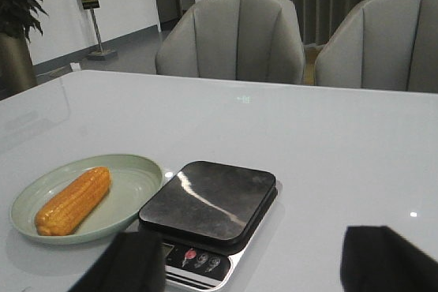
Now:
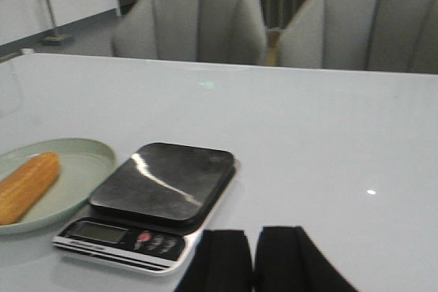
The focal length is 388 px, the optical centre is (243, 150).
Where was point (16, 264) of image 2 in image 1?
[71, 275]
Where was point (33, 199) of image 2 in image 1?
[86, 212]
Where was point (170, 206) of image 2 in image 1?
[214, 225]
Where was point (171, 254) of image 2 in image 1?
[216, 274]
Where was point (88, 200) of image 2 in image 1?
[138, 215]
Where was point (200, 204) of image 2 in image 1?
[243, 224]
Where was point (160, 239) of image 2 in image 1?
[206, 258]
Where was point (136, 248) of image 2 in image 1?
[183, 266]
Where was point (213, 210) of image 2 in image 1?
[256, 230]
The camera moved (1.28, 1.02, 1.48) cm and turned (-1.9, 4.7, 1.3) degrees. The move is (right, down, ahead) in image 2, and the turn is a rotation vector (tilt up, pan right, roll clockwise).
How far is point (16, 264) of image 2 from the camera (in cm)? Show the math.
Same point in image 1: (71, 275)
Lens distortion: small
With the camera's turn undone = (71, 275) rotated by (1.9, -4.7, -1.3) degrees = (36, 270)
Parallax in x = 36 − 16 = 20 px
Pixels from centre = 36 − 243 = -207 px
Depth = (focal length × move right − pixels from centre × move ahead) / parallax = (388 × 1.28 − (-207) × 1.48) / 20 = (496.64 − (-306.36)) / 20 = 803 / 20 = 40.1 cm
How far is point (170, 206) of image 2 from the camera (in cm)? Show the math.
Same point in image 1: (214, 225)
Lens distortion: small
With the camera's turn undone = (214, 225) rotated by (1.9, -4.7, -1.3) degrees = (184, 213)
Parallax in x = 184 − 170 = 14 px
Pixels from centre = 184 − 243 = -59 px
Depth = (focal length × move right − pixels from centre × move ahead) / parallax = (388 × 1.28 − (-59) × 1.48) / 14 = (496.64 − (-87.32)) / 14 = 583.96 / 14 = 41.7 cm
